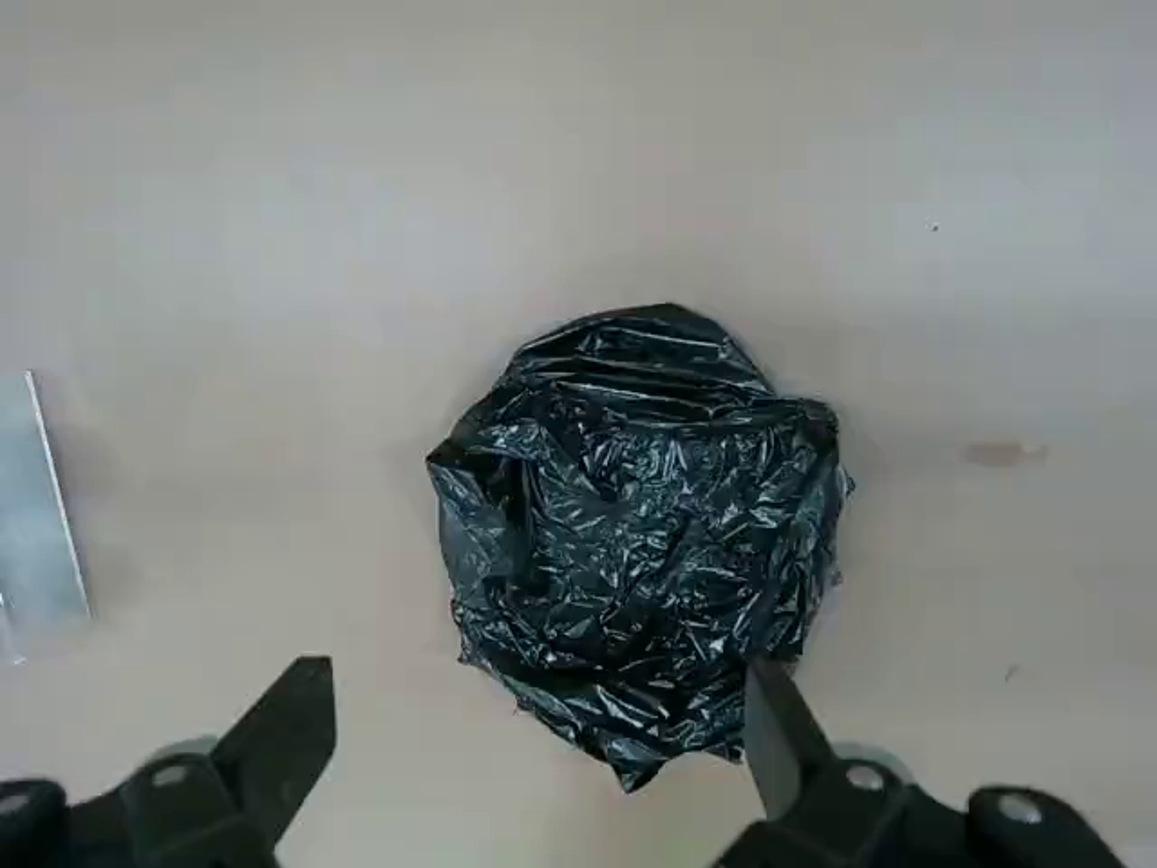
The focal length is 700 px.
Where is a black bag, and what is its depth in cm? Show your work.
Position in the image: (642, 543)
Edges: (478, 403), (800, 655)
Size in the image = sqrt((800 - 478)**2 + (655 - 403)**2) = 409 px
Physical size ~ 33.1 cm
Depth = focal length * physical size / size in the image = 700 * 33.1 / 409 = 56.7 cm
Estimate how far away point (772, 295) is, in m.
0.559
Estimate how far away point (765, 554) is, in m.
0.589
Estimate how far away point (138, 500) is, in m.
0.620
